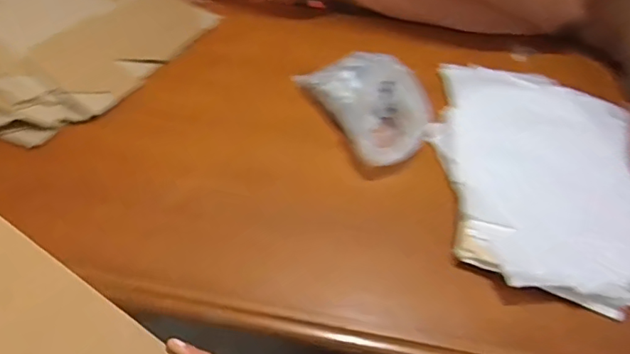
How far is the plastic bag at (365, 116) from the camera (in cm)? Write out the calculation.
Edges: (336, 61), (413, 155)
Physical size ≈ 21.5 cm
Apparent size = sqrt((413 - 336)^2 + (155 - 61)^2) = 122 px
Focal length ≈ 520 px
Distance from the camera = focal length * physical size / apparent size = 520 * 21.5 / 122 = 91.6 cm
